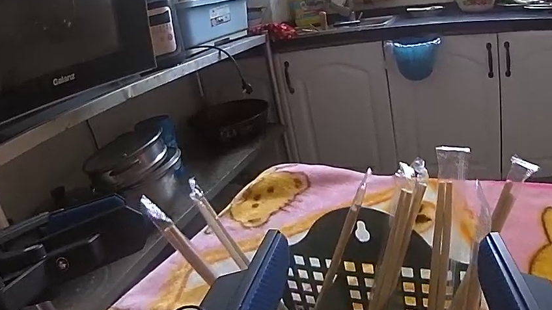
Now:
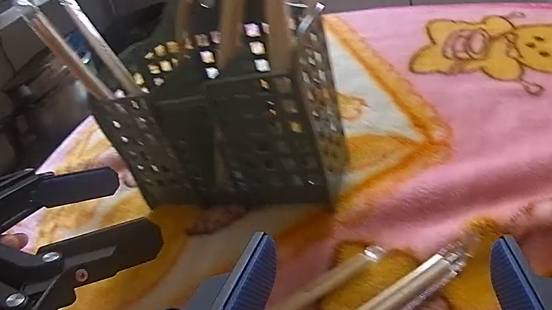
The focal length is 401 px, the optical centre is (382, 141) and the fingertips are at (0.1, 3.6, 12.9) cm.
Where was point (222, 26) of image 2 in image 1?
[380, 273]
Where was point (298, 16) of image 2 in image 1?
[458, 272]
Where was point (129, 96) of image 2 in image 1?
out of view
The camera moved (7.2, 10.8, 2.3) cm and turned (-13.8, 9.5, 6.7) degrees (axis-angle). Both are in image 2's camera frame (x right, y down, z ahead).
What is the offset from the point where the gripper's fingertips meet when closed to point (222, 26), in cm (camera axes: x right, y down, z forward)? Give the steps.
In image 1: (380, 273)
Lens distortion: too large to triangulate
Depth by eye ≈ 25.3 cm
Right of the camera ≈ -11.1 cm
Down from the camera ≈ -8.0 cm
Offset = (right, down, depth) - fingertips = (-11.1, -8.0, 25.3) - (0.1, 3.6, 12.9) = (-11.2, -11.6, 12.4) cm
Would the fingertips close on that exact spot? no
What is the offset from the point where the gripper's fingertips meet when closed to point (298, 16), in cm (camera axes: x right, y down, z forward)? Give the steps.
In image 1: (458, 272)
Lens distortion: too large to triangulate
Depth by eye ≈ 26.4 cm
Right of the camera ≈ -5.9 cm
Down from the camera ≈ -8.7 cm
Offset = (right, down, depth) - fingertips = (-5.9, -8.7, 26.4) - (0.1, 3.6, 12.9) = (-6.0, -12.3, 13.5) cm
Would the fingertips close on that exact spot? no
